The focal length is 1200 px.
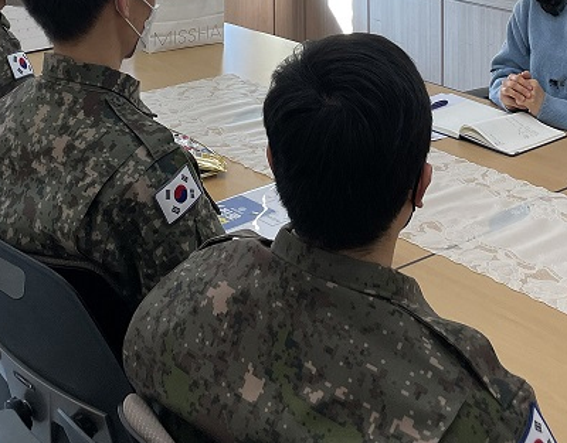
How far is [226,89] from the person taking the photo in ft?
10.7

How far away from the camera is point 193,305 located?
4.15ft

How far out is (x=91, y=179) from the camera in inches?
67.1

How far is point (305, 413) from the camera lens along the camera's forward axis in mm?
1157

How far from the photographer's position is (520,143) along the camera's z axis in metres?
2.77

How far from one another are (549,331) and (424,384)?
2.67ft

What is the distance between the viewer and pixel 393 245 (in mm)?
1274

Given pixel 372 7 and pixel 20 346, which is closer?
pixel 20 346

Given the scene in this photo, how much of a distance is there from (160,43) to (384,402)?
2.67 m

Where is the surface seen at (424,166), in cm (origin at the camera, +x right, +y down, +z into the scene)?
(14, -6, 123)

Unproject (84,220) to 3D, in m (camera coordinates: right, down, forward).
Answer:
(-0.28, 0.00, 1.70)

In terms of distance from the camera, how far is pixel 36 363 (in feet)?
5.52

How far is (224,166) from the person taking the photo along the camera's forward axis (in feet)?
8.74

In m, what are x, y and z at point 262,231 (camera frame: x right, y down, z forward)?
(-0.04, 0.02, 2.27)

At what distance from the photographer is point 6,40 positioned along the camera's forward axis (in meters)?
2.47

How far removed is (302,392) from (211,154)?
5.12 feet

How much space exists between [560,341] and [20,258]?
0.85m

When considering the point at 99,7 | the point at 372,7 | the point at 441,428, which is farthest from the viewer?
the point at 372,7

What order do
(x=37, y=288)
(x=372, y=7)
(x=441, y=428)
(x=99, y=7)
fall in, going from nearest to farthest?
1. (x=441, y=428)
2. (x=37, y=288)
3. (x=99, y=7)
4. (x=372, y=7)

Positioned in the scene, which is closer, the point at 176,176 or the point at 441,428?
the point at 441,428

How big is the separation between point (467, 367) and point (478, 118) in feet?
6.01

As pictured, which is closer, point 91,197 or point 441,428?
point 441,428

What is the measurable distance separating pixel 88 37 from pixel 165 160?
0.26m
